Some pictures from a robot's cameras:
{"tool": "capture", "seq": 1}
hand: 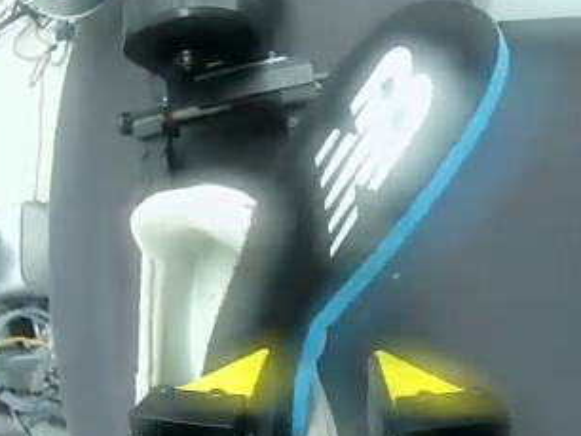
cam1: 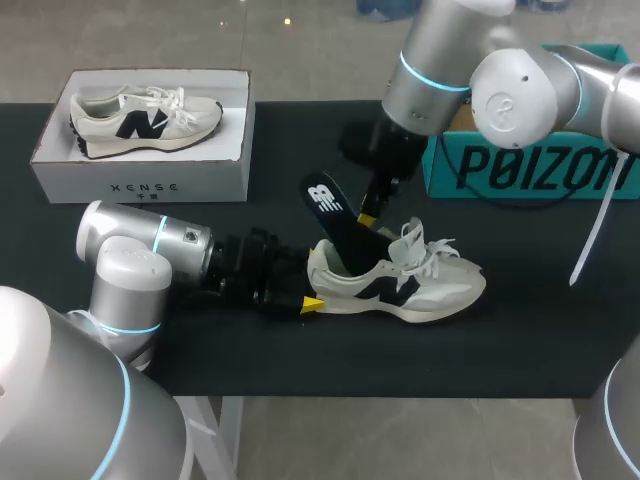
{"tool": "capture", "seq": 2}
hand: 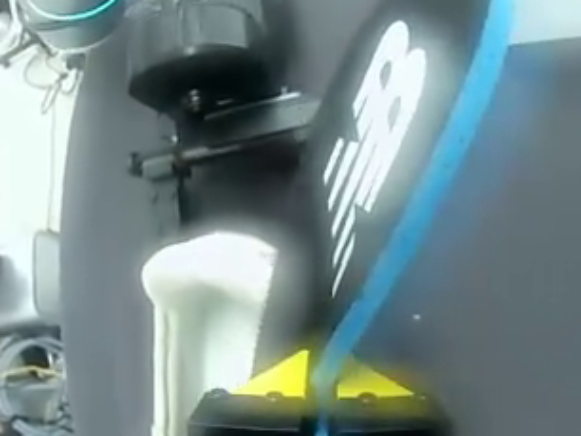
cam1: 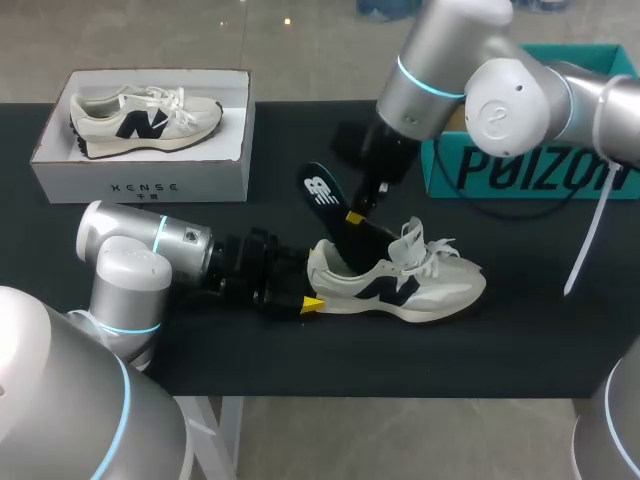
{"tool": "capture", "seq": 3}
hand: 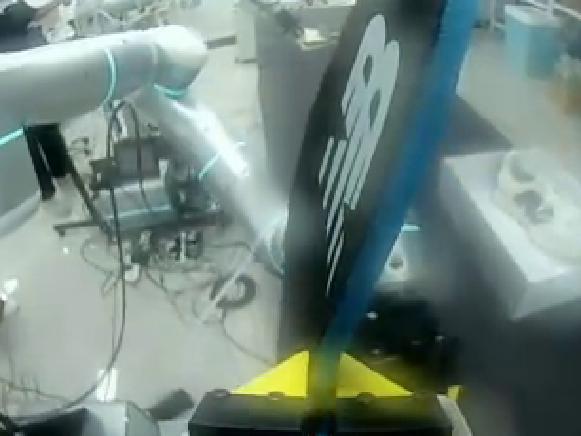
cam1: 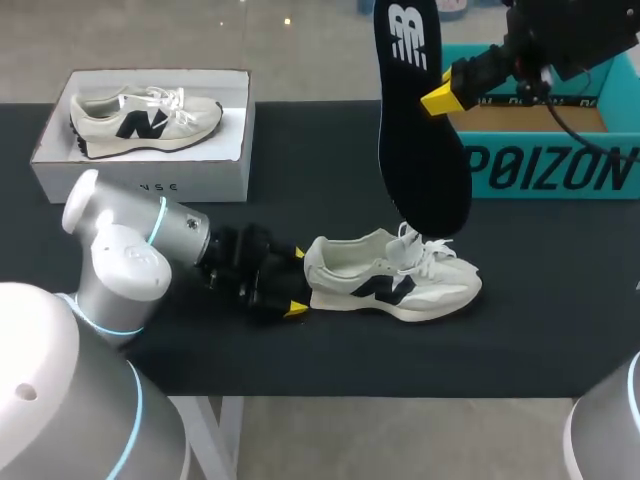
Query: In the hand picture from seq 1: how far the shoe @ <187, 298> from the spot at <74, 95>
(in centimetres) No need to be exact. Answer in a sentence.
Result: distance from the shoe @ <187, 298> to the spot at <74, 95> is roughly 26 cm
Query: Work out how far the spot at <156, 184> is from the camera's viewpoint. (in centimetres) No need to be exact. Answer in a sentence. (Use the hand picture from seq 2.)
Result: From the look of it, the spot at <156, 184> is 24 cm from the camera.
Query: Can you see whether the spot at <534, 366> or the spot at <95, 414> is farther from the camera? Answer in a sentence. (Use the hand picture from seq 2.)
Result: Of the pair the spot at <534, 366> and the spot at <95, 414>, the one farther out is the spot at <95, 414>.
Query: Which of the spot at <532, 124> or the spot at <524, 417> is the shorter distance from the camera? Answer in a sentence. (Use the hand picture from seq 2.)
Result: Between the spot at <532, 124> and the spot at <524, 417>, the one closer to the camera is the spot at <524, 417>.
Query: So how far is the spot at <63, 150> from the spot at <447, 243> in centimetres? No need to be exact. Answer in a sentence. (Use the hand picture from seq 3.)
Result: The real-world distance between the spot at <63, 150> and the spot at <447, 243> is approximately 210 cm.
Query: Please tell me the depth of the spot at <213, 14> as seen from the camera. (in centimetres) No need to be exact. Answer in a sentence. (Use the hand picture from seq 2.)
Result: Seen from the camera, the spot at <213, 14> lies at a depth of 16 cm.
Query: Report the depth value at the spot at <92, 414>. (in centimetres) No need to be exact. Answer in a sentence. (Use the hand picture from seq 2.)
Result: From the lens, the spot at <92, 414> is about 25 cm away.
